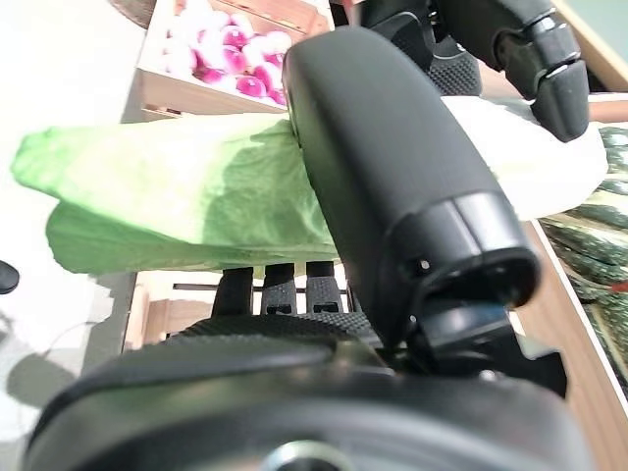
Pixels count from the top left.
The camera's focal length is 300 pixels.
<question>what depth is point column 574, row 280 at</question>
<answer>I'd say 349 millimeters.</answer>
